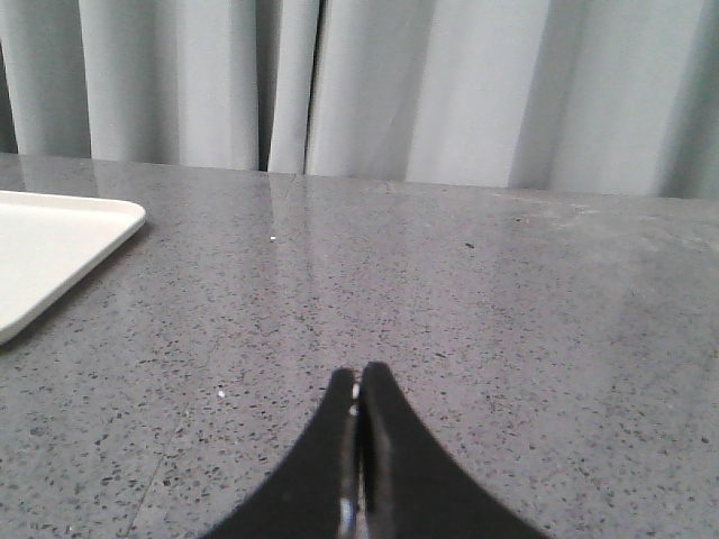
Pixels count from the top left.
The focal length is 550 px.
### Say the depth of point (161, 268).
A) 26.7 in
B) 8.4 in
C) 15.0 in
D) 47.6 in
C

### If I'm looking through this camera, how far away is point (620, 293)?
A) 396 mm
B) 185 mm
A

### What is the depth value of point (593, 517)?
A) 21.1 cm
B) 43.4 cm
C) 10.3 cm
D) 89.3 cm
A

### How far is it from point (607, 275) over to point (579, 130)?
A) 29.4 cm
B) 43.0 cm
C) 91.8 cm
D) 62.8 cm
A

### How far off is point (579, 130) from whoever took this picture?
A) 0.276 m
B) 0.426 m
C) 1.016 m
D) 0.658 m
D

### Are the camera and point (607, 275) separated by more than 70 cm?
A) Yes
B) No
B

